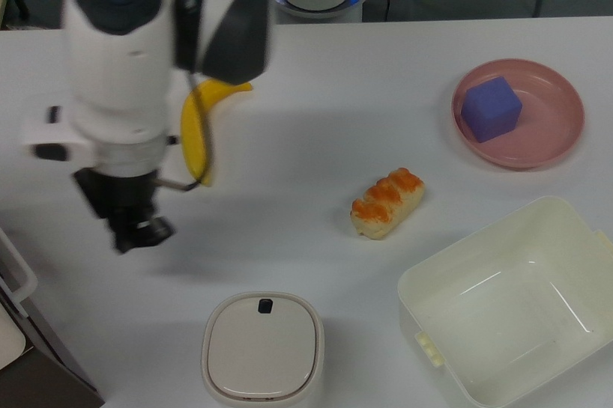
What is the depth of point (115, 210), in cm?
70.8
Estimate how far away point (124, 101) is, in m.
0.55
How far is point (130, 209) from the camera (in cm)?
70.7
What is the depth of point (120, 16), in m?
0.51
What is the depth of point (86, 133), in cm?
59.4
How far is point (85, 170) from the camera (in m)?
0.66
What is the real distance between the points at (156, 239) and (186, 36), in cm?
22.5
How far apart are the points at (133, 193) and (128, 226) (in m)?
0.09
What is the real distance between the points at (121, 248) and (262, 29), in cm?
32.8
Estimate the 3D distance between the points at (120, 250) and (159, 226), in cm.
9.9
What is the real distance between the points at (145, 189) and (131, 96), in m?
0.14
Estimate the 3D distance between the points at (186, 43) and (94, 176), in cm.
15.9
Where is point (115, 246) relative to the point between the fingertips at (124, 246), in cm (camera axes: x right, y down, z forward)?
-0.5, 0.0, -1.3
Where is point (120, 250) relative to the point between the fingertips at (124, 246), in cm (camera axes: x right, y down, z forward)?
0.1, 0.5, -1.4
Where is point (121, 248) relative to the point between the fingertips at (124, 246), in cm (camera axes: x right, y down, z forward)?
0.3, 0.3, -1.6
